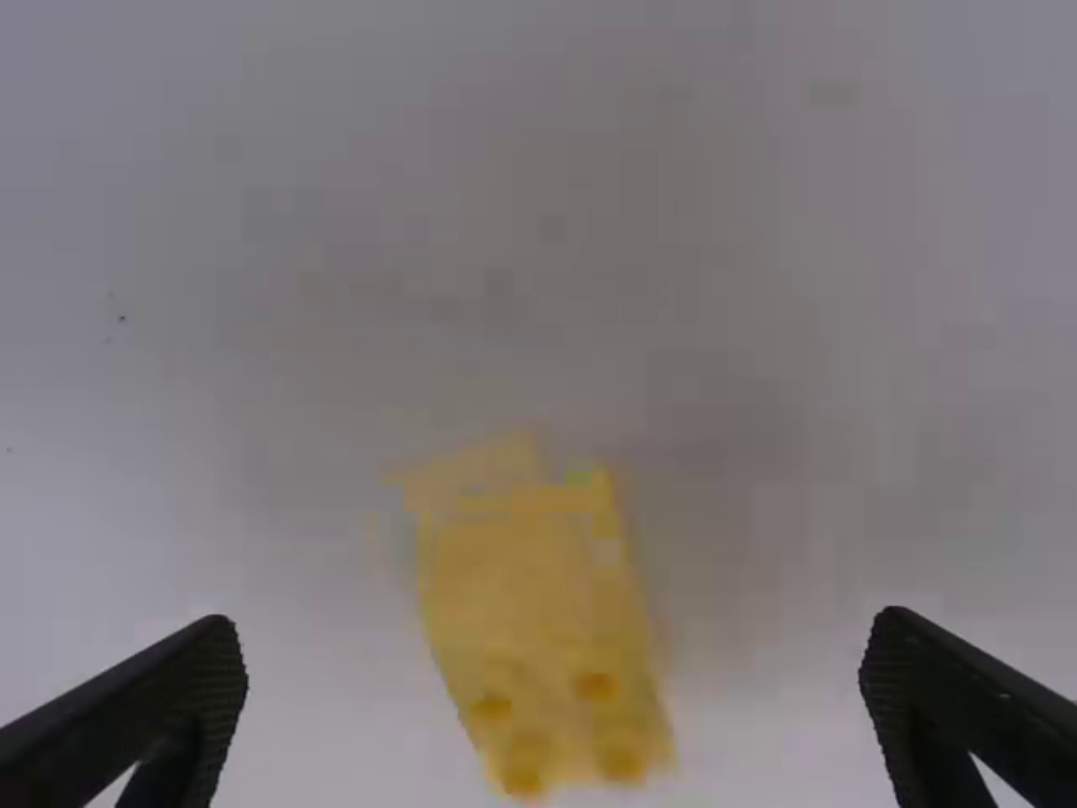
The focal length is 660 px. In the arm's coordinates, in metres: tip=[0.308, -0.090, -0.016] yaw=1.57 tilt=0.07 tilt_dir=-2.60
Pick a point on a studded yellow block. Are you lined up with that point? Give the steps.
Studded yellow block: pixel (529, 593)
Going straight down, the gripper lands at: (559, 588)
Error right in the image ≈ -0.005 m
Error up in the image ≈ -0.001 m
Image right, in the arm's axes = (cos(yaw), sin(yaw)) = (cos(1.57), sin(1.57)) = (0.001, 1.000)
Image up, in the arm's axes = (-sin(yaw), cos(yaw)) = (-1.000, 0.001)
Move = error right · image right + error up · image up = -0.005 · (0.001, 1.000) + (-0.001) · (-1.000, 0.001) = (0.001, -0.005) m
Target = tip + move = (0.308, -0.090) + (0.001, -0.005) = (0.309, -0.095) m
Length of the move = √(0.001² + (-0.005)²) = 0.005 m
Lined up (within 0.02 m)? 0.005 < 0.02, so yes
